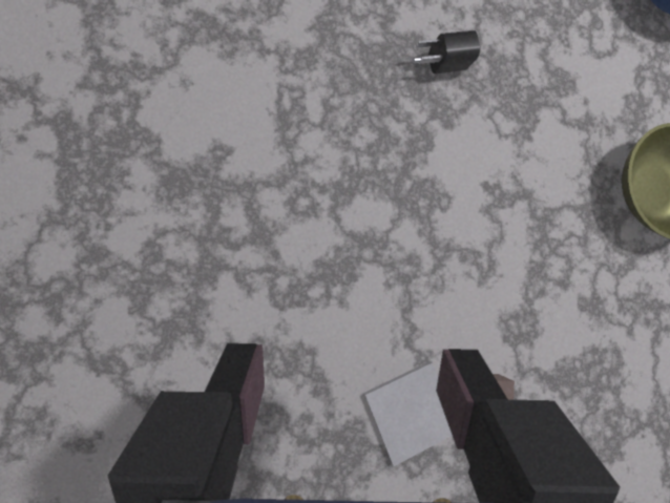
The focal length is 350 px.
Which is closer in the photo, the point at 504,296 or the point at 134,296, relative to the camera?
the point at 134,296

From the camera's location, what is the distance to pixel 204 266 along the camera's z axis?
0.841ft

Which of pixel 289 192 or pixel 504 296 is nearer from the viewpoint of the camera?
pixel 289 192

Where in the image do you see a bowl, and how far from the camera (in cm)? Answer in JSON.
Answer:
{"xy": [650, 180], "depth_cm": 31.8}

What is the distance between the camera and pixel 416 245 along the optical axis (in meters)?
0.283

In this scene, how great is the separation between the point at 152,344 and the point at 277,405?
0.099 meters

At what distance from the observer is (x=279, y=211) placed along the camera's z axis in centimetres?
26.7

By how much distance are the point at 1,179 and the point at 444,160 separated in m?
0.321

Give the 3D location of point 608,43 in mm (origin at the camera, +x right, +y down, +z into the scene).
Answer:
(250, -190, 324)

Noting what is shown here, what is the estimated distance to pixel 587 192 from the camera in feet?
1.022

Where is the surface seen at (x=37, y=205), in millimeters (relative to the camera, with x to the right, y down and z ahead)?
(-203, -32, 241)

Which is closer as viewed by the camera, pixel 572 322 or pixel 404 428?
pixel 404 428

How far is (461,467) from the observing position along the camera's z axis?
0.279 m

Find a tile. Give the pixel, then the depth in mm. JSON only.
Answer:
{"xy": [409, 413], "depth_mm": 269}

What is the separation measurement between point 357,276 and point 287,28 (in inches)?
7.92

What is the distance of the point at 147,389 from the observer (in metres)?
0.246

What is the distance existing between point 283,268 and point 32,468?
0.209 metres

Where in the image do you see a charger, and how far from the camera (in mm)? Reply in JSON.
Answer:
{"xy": [451, 51], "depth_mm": 268}

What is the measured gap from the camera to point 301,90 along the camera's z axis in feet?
0.903

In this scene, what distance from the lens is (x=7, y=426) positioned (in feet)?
0.758
